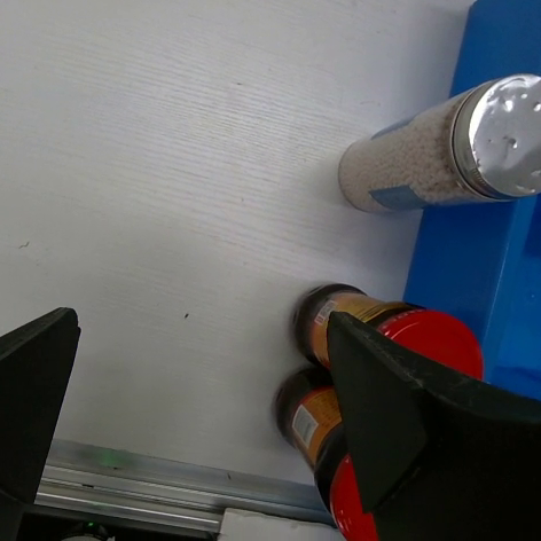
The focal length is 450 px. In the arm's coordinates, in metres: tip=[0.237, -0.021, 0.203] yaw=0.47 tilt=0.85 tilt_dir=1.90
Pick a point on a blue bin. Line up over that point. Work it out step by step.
Blue bin: at (506, 266)
Where the gripper would land: (171, 280)
Offset right in the picture ≈ 0.184 m
Offset up in the picture ≈ 0.014 m
Picture right, in the arm's axes = (cos(yaw), sin(yaw)) = (cos(0.47), sin(0.47)) = (0.892, 0.453)
Picture up, in the arm's axes = (-sin(yaw), cos(yaw)) = (-0.453, 0.892)
Move = offset right × picture right + offset up × picture up = 0.184 × (0.892, 0.453) + 0.014 × (-0.453, 0.892) = (0.158, 0.096) m
New position = tip + move = (0.237, -0.021) + (0.158, 0.096) = (0.395, 0.075) m
Distance to move = √(0.158² + 0.096²) = 0.185 m
Already lined up (within 0.02 m)? 0.185 ≥ 0.02, so no
